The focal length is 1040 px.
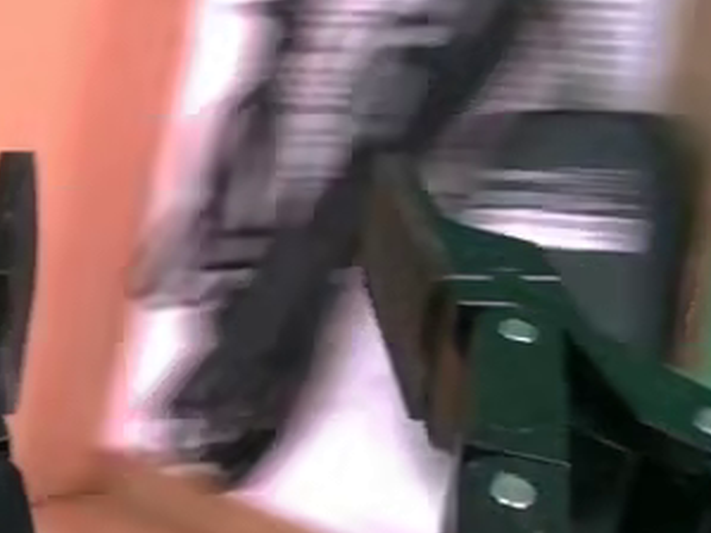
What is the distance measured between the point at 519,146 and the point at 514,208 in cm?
1.8

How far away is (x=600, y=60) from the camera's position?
0.984 feet

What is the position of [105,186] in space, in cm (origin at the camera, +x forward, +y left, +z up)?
(35.0, 8.6, 2.7)

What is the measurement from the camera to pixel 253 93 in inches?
13.71

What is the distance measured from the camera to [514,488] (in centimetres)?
10.1

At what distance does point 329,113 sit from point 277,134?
0.78 inches

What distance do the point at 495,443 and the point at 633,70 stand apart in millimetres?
212

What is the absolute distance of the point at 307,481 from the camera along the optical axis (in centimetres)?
33.6

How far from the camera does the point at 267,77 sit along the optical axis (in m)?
0.346

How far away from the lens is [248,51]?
35.0cm

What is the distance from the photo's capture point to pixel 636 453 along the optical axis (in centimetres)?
12.0

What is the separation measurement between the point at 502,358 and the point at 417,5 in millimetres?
220

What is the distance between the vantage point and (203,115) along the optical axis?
14.07 inches

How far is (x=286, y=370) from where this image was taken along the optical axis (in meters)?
0.337

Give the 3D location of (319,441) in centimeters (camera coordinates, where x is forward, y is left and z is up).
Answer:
(33.3, 1.3, -5.4)

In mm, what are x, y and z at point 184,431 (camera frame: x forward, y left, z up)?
(355, 59, -56)
